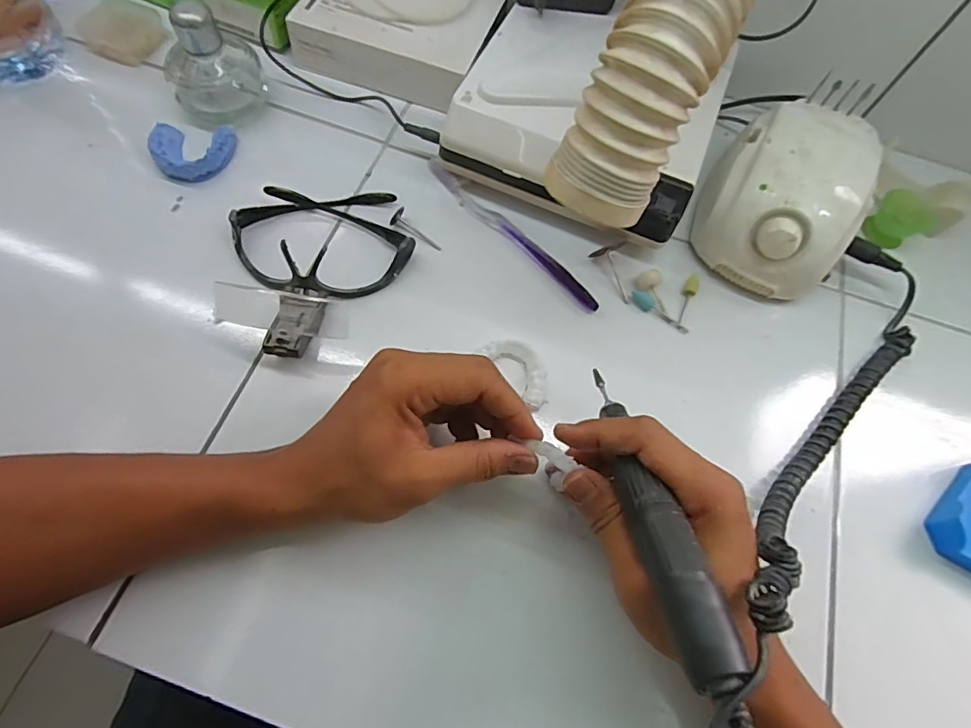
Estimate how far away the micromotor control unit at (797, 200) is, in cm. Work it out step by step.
Edge pixels: (839, 110), (734, 285)
Physical span ≈ 15.9 cm
Span in the image = √((839 − 734)² + (285 − 110)²) = 204 px
Focal length ≈ 530 px
Depth = focal length × physical span ÷ span in the image = 530 × 15.9 ÷ 204 = 41.3 cm
